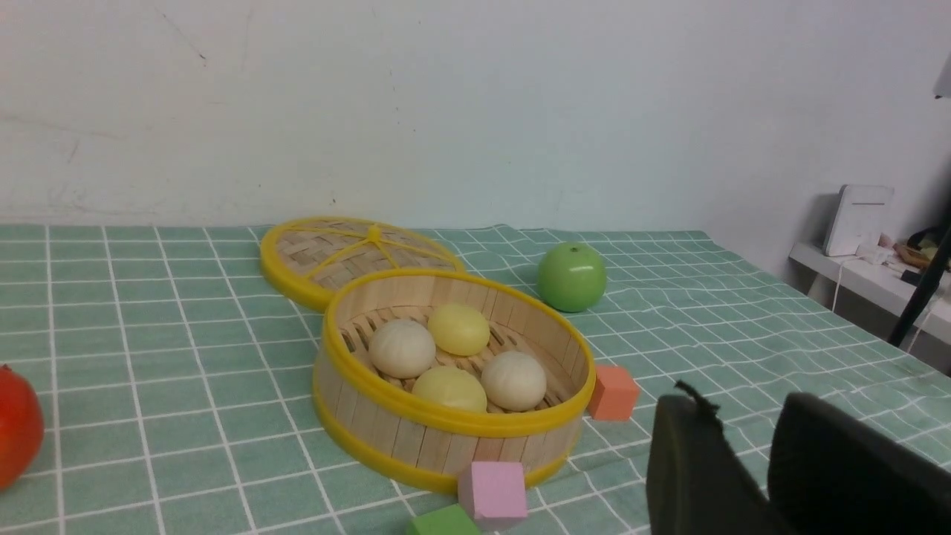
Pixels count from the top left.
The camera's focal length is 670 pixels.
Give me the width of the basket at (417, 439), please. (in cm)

That'd be about 19.9 centimeters.

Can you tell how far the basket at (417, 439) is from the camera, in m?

Estimated at 0.450 meters.

